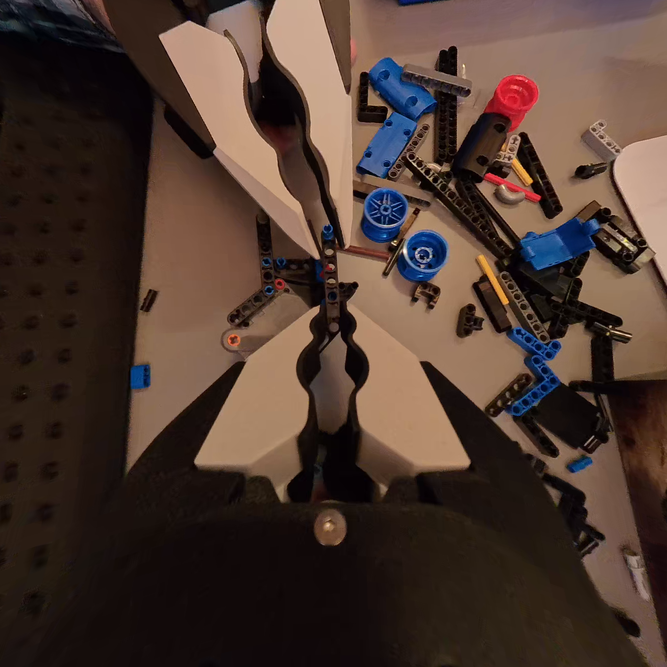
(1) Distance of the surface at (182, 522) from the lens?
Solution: approximately 2.1 in
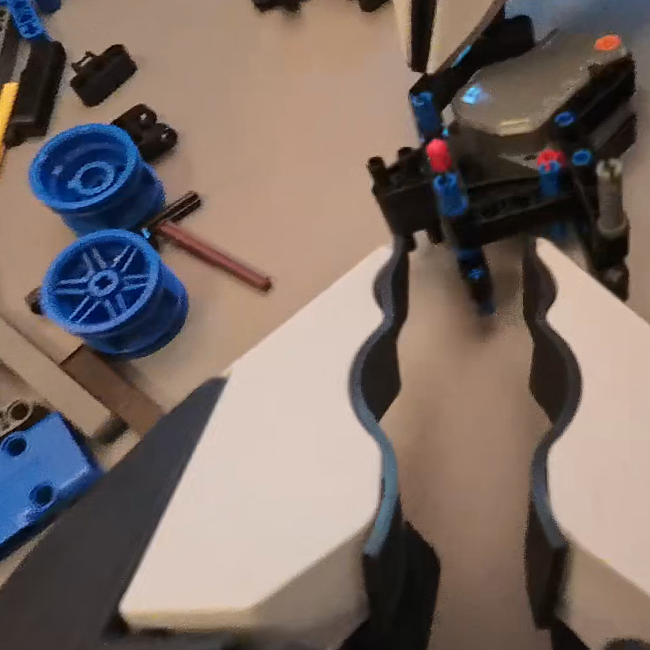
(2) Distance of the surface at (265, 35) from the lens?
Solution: approximately 9.5 in
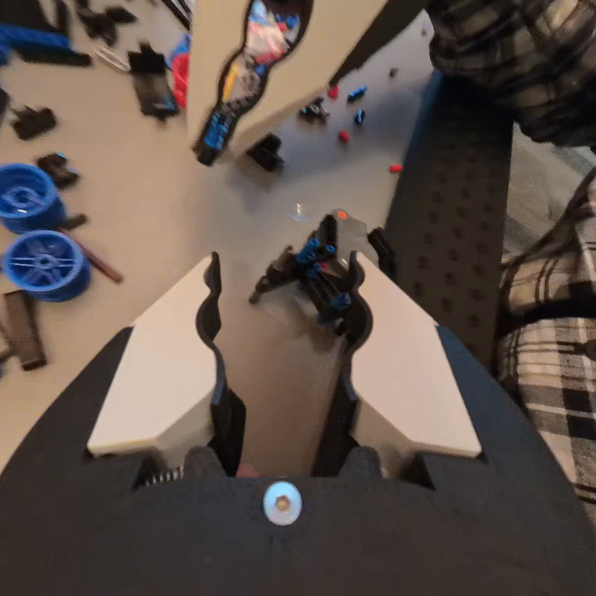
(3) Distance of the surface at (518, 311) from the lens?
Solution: approximately 9.3 in
